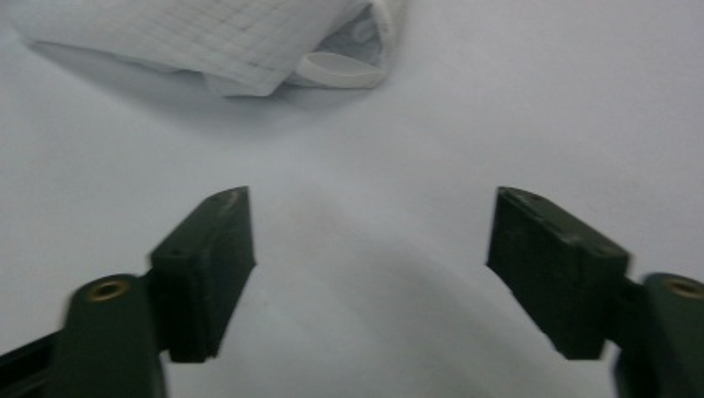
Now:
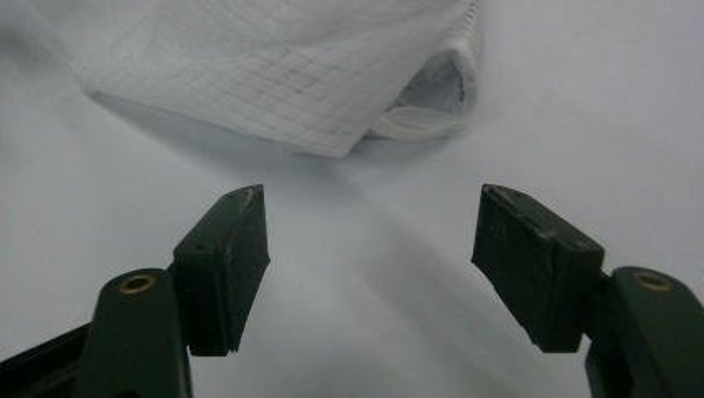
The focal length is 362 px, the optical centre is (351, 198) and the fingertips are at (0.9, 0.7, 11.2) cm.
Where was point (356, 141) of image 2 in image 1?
[280, 80]
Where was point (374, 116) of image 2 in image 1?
[296, 55]
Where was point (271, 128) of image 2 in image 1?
[199, 59]
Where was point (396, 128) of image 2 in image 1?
[318, 71]
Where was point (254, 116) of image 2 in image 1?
[183, 47]
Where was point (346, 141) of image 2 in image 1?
[270, 76]
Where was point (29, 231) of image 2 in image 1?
out of view
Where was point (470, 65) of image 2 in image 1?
[384, 16]
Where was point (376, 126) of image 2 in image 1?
[299, 68]
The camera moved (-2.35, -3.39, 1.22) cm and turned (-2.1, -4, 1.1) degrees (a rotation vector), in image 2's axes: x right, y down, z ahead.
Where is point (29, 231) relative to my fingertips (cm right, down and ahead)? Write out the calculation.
Match in image 1: out of view, so can't triangulate
Estimated depth ≈ 17.1 cm
Right of the camera ≈ -15.4 cm
Down from the camera ≈ 1.6 cm
Offset = (right, down, depth) − fingertips = (-15.4, 1.6, 17.1) − (0.9, 0.7, 11.2) = (-16.3, 0.9, 5.9) cm
Between the fingers? no
